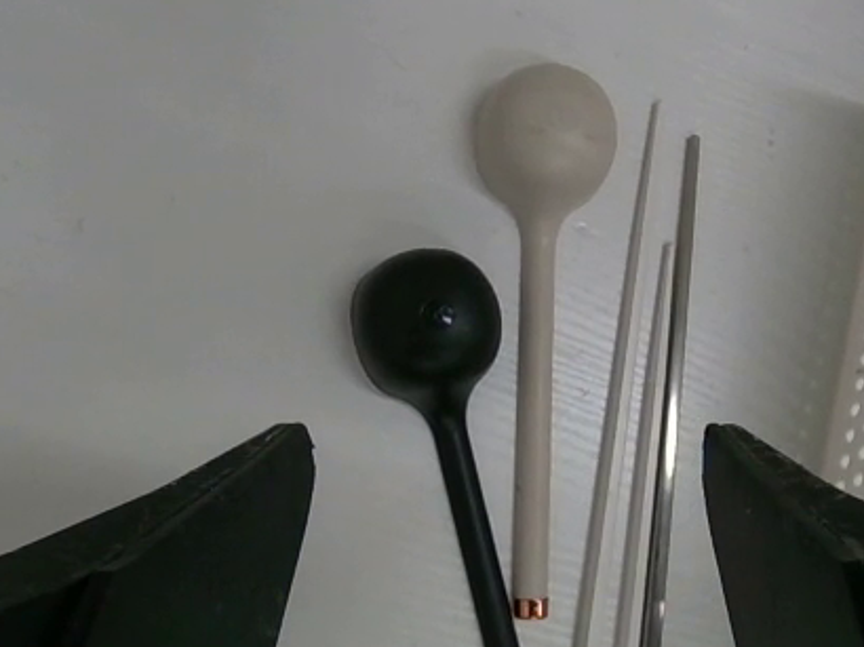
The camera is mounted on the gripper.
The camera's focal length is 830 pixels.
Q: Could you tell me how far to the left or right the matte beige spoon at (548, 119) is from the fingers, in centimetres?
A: right 1.1 centimetres
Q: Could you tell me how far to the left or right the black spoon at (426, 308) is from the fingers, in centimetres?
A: left 2.5 centimetres
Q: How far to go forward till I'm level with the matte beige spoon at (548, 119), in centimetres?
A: about 13.5 centimetres
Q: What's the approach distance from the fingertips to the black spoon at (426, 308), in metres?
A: about 0.079 metres
